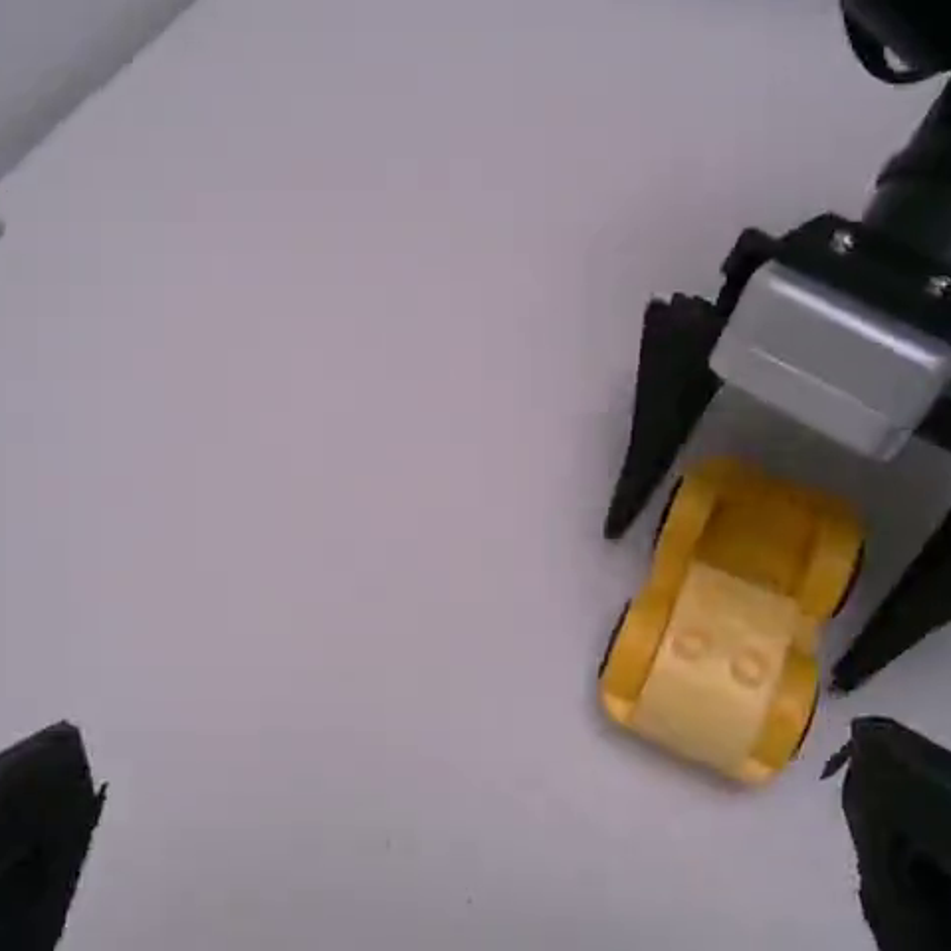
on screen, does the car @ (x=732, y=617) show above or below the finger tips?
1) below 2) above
2
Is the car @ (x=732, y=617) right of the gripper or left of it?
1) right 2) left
1
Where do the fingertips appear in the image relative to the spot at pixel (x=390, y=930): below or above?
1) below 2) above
2
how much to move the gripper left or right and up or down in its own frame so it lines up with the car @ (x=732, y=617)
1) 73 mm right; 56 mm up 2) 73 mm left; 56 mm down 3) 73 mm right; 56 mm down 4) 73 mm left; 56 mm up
3
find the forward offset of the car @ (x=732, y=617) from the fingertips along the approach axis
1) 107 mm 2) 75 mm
1
